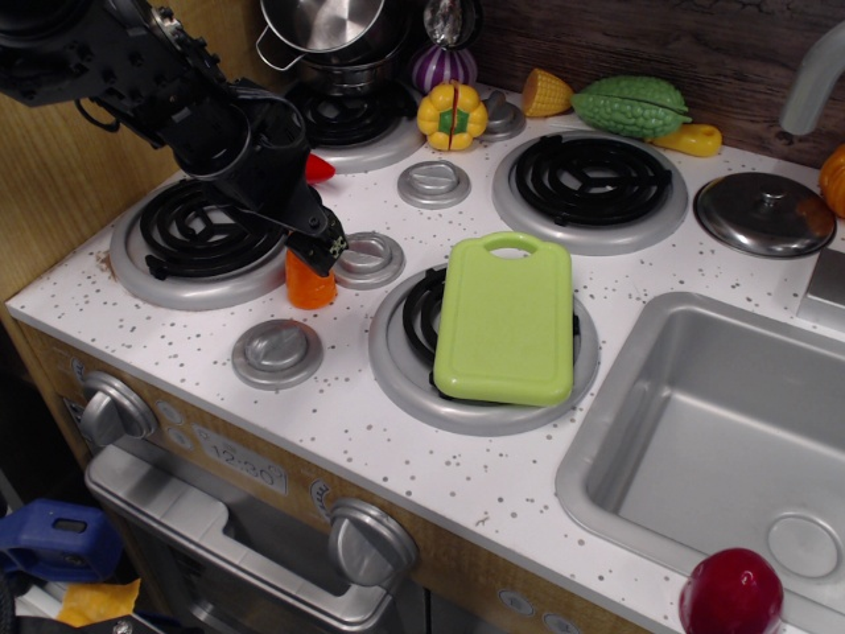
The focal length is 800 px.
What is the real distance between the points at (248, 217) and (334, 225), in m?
0.078
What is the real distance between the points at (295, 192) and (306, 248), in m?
0.030
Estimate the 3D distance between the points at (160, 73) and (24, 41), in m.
0.073
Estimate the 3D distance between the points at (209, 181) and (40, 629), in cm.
25.6
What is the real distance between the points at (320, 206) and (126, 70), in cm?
14.1
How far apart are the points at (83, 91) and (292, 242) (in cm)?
14.4
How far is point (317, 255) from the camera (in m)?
0.429
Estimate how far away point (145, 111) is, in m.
0.349
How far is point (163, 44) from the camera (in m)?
0.299
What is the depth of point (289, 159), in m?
0.414
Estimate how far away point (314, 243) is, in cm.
42.1
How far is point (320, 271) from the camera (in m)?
0.447
